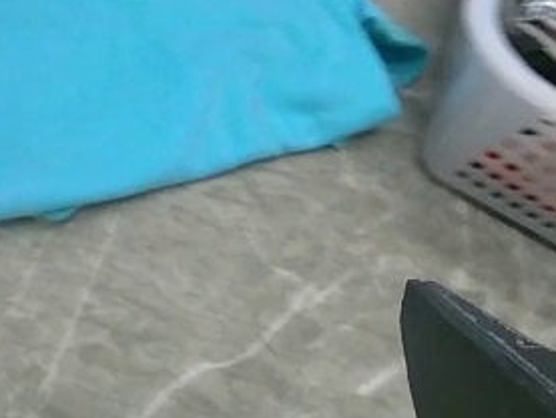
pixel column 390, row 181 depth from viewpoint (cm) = 40.3
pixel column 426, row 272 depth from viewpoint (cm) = 38.3
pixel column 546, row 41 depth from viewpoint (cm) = 33.9
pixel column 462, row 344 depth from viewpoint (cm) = 11.9
